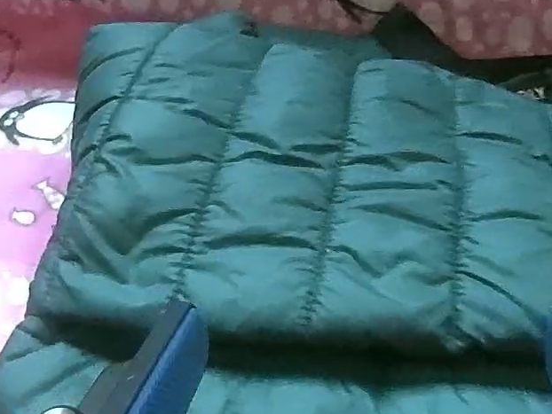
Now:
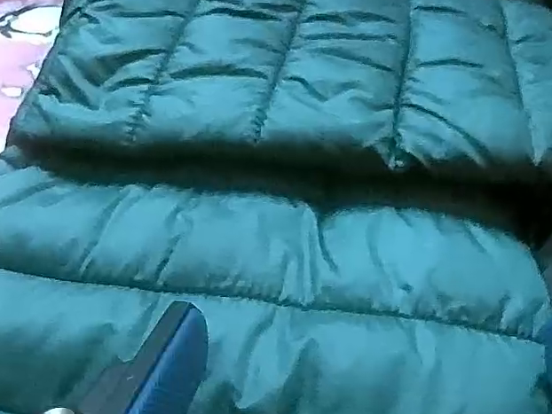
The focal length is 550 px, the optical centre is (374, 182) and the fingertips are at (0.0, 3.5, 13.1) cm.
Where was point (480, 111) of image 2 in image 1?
[541, 278]
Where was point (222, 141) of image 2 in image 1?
[271, 330]
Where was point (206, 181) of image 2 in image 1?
[253, 364]
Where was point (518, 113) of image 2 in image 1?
out of view
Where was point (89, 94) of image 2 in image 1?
[116, 264]
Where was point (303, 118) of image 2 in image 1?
[357, 302]
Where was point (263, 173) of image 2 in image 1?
[314, 357]
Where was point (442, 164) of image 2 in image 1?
[502, 343]
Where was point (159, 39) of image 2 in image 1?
[189, 196]
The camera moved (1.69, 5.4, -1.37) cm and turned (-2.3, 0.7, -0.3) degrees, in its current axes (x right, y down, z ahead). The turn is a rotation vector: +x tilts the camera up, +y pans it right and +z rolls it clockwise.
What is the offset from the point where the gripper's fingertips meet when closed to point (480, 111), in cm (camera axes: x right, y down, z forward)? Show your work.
Match in image 1: (541, 278)
Lens distortion: small
Without the rotation = (541, 278) rotated by (2.3, -0.7, 0.3) degrees = (532, 256)
Parallax in y = 256 - 111 = 145 px
Pixels from centre = 256 - 182 = 74 px
Depth = (focal length * move down - pixels from centre * move ahead) / parallax = (550 * 5.4 - 74 * (-1.37)) / 145 = (2970 - (-101.38)) / 145 = 3071.38 / 145 = 21.2 cm
Right of the camera = (x - centre x) * depth / focal length = (480 - 374) * 21.2 / 550 = 4.1 cm
Down from the camera = (y - centre y) * depth / focal length = (111 - 182) * 21.2 / 550 = -2.7 cm
From the fingertips = (right, down, depth) - fingertips = (4.1, -2.7, 21.2) - (0.0, 3.5, 13.1) = (4.1, -6.2, 8.1) cm
Would the fingertips close on that exact spot? no
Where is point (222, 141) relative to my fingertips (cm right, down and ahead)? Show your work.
Match in image 1: (271, 330)
Lens distortion: small
Without the rotation = (271, 330) rotated by (2.3, -0.7, 0.3) degrees = (264, 306)
Parallax in y = 306 - 141 = 165 px
Pixels from centre = 306 - 182 = 124 px
Depth = (focal length * move down - pixels from centre * move ahead) / parallax = (550 * 5.4 - 124 * (-1.37)) / 165 = (2970 - (-169.88)) / 165 = 3139.88 / 165 = 19.0 cm
Right of the camera: about -5.4 cm
Down from the camera: about -1.5 cm
From the fingertips = (right, down, depth) - fingertips = (-5.4, -1.5, 19.0) - (0.0, 3.5, 13.1) = (-5.4, -5.0, 5.9) cm
Would the fingertips close on that exact spot? no
